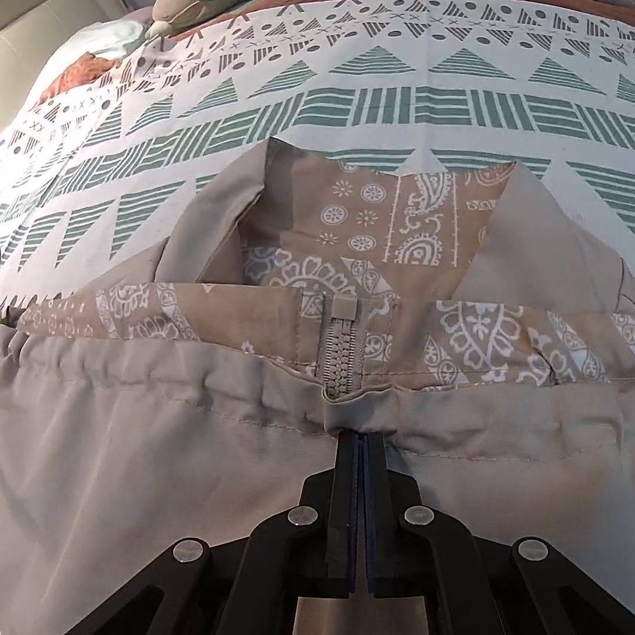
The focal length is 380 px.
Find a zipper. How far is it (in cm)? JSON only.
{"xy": [339, 378], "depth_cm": 11.6}
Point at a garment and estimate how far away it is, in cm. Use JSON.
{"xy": [552, 399], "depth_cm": 10.5}
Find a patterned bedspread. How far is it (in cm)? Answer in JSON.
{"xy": [101, 179], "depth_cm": 27.6}
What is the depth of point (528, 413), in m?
0.10
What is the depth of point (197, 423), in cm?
12.6
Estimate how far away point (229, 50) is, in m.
0.36
